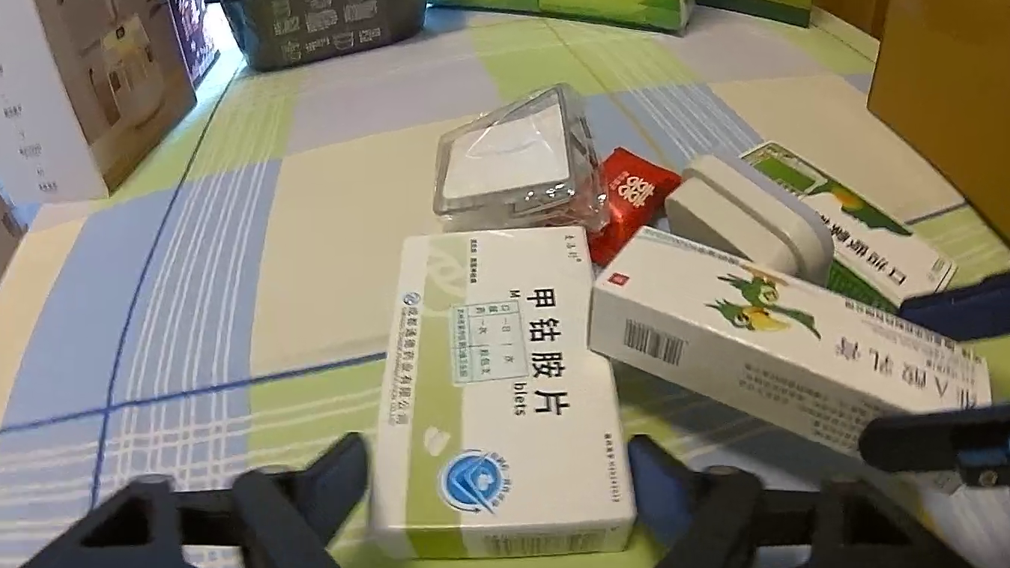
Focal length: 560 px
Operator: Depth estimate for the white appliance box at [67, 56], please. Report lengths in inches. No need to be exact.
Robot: ~10 in
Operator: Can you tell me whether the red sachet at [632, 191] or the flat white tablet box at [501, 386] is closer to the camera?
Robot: the flat white tablet box
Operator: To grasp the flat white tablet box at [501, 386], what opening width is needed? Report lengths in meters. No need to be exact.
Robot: ~0.07 m
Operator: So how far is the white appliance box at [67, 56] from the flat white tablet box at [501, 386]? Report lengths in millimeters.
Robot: ~330 mm
